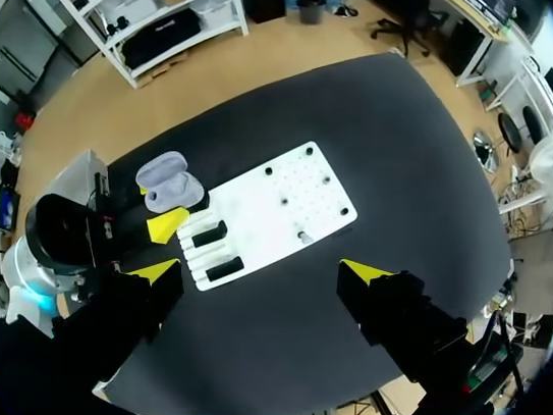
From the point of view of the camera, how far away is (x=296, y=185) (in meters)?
0.363

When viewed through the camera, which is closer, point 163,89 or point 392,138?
point 392,138

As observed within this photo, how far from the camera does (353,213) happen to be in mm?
345

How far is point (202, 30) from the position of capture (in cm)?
132.1

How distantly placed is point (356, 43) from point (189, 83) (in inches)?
56.43

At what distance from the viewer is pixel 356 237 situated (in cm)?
34.2

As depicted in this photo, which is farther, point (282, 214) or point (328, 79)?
point (328, 79)

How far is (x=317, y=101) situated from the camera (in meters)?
0.400

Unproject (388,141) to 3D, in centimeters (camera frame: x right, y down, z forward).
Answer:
(22.3, -12.6, 37.0)

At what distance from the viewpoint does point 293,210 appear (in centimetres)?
35.5

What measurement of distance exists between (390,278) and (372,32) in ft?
7.355

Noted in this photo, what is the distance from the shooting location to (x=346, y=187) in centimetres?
36.0

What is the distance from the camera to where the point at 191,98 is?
134.8cm

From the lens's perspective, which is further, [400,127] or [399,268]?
[400,127]

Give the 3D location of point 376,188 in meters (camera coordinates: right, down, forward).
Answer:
(0.178, -0.032, 0.355)

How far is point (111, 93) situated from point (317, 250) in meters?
2.420

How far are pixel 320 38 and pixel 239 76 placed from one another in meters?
0.796

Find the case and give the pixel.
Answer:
[168,182]
